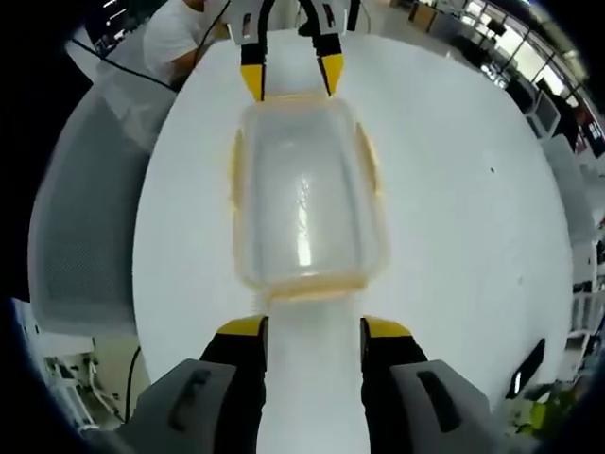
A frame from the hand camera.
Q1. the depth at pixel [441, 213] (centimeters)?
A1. 21.2 centimeters

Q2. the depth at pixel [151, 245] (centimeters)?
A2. 19.4 centimeters

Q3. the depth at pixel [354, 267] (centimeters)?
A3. 19.5 centimeters

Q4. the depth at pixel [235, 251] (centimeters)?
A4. 19.6 centimeters

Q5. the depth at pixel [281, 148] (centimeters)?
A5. 22.6 centimeters

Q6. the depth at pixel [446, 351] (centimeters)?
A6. 17.0 centimeters

